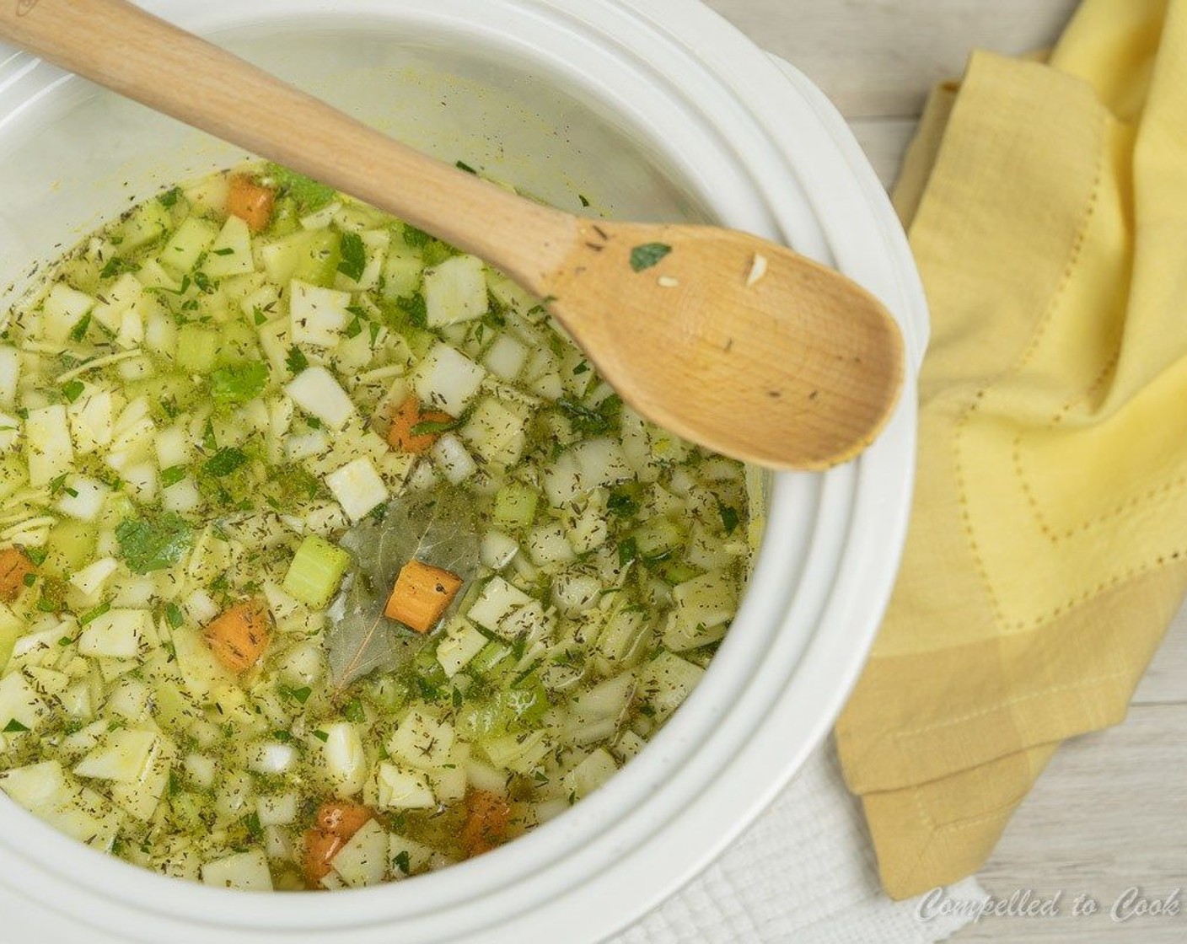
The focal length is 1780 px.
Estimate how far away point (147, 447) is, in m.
0.513
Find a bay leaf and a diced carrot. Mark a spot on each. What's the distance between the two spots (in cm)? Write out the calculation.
Bay leaf: at (378, 569), depth ≈ 51.0 cm
Diced carrot: at (330, 836), depth ≈ 49.9 cm
Offset across the image ≈ 7.5 cm
Depth offset = 51.0 - 49.9 = 1.1 cm
Straight-line distance = √(offset across the image² + depth offset²) = √(7.5² + 1.1²) = 7.6 cm
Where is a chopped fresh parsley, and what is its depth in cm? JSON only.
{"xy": [153, 542], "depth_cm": 50.9}
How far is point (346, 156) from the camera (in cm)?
42.6
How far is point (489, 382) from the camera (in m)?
0.517
